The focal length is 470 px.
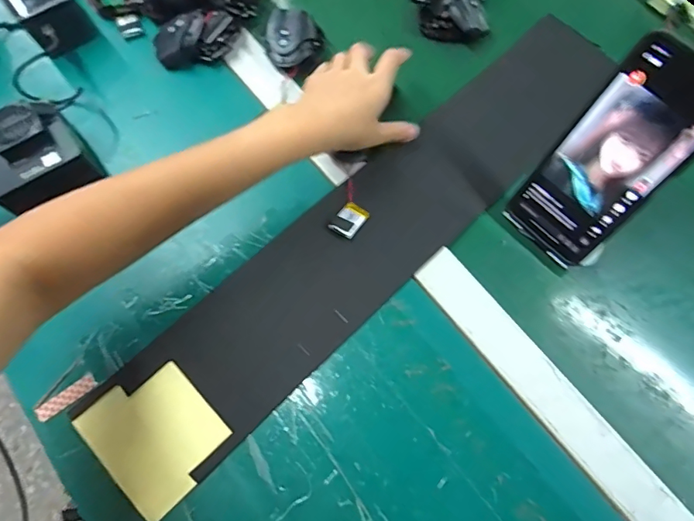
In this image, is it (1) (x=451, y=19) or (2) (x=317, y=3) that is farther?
(2) (x=317, y=3)

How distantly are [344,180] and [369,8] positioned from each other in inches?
10.09

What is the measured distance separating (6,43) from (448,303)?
1.726 feet

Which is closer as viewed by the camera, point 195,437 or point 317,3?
point 195,437

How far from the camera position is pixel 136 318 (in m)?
0.407

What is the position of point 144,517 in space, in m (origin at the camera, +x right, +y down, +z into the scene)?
(-0.143, 0.183, 0.350)

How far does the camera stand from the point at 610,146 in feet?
1.124

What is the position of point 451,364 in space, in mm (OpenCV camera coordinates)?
(86, 84, 377)

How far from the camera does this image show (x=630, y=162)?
1.107 feet

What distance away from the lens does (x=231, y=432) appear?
0.366 meters

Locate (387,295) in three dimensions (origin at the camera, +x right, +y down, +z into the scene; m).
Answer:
(0.035, 0.030, 0.397)

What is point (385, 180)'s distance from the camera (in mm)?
424

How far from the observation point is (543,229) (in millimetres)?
401

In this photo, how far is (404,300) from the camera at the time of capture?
0.396 metres

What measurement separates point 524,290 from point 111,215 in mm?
319

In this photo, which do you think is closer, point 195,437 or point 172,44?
point 195,437

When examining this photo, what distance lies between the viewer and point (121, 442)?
369 mm

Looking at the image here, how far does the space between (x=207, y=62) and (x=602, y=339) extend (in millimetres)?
457

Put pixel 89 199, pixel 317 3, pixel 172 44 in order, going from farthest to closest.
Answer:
pixel 317 3 > pixel 172 44 > pixel 89 199

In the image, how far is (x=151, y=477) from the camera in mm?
360

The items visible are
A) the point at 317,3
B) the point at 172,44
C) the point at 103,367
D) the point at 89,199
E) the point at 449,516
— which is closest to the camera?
the point at 89,199

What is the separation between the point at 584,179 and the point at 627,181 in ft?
0.103

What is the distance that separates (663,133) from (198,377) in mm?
392
